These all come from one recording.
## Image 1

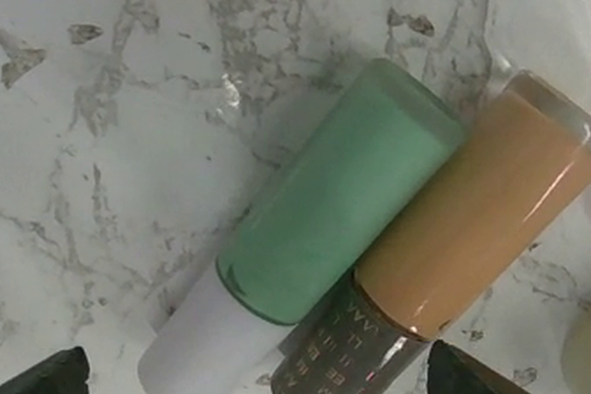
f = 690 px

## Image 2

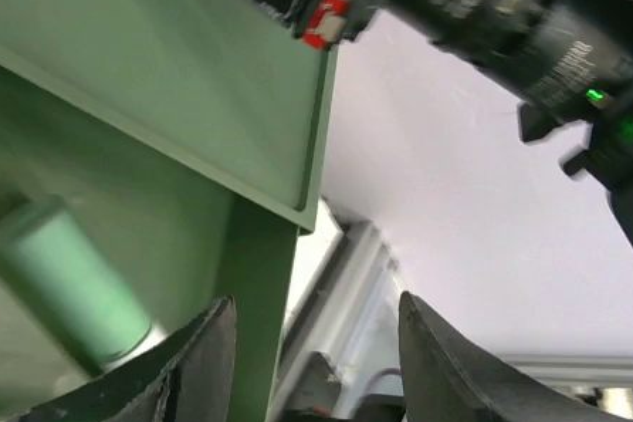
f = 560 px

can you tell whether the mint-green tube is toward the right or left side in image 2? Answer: left
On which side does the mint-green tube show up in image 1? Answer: right
